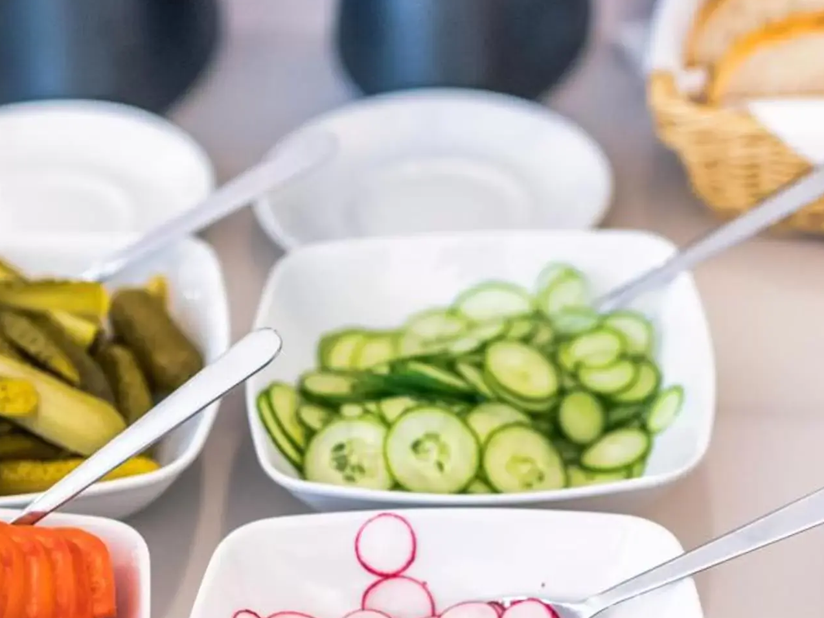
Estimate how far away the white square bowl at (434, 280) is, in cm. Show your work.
Edges: (245, 388), (716, 377)
Physical size parallel to the image plane ~ 33.4 cm
Size in the image = sqrt((716 - 245)**2 + (388 - 377)**2) = 471 px
Focal length ~ 1710 px
Depth = focal length * physical size / size in the image = 1710 * 33.4 / 471 = 121.3 cm
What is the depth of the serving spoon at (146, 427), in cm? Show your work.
Edges: (14, 524), (279, 335)
Physical size parallel to the image plane ~ 18.6 cm
Size in the image = sqrt((279 - 14)**2 + (524 - 335)**2) = 325 px
Depth = focal length * physical size / size in the image = 1710 * 18.6 / 325 = 97.9 cm
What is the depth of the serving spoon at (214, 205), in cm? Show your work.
Edges: (88, 280), (333, 134)
Physical size parallel to the image plane ~ 20.4 cm
Size in the image = sqrt((333 - 88)**2 + (280 - 134)**2) = 285 px
Depth = focal length * physical size / size in the image = 1710 * 20.4 / 285 = 122.4 cm
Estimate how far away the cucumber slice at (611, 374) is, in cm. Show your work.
Edges: (578, 381), (638, 367)
Physical size parallel to the image plane ~ 4.1 cm
Size in the image = sqrt((638 - 578)**2 + (381 - 367)**2) = 62 px
Depth = focal length * physical size / size in the image = 1710 * 4.1 / 62 = 113.1 cm
